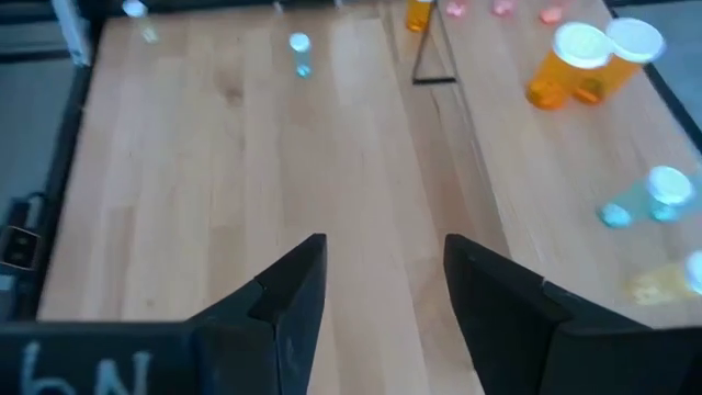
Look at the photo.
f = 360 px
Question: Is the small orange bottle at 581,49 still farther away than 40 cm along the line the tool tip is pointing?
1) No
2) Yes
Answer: 1

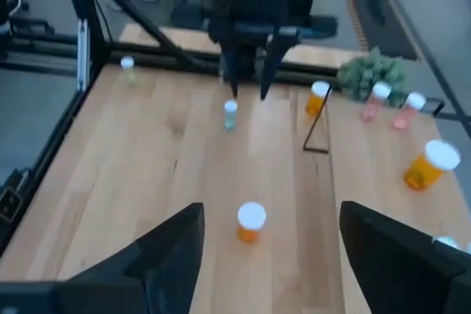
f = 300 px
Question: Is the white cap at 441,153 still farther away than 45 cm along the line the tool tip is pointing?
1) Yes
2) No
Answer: 2

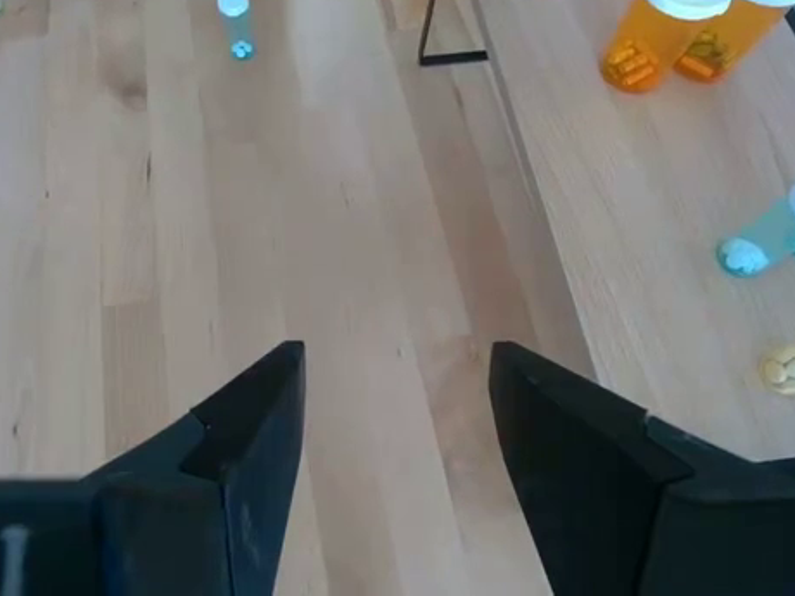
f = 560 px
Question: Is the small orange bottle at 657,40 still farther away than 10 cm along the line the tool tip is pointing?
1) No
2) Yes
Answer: 2

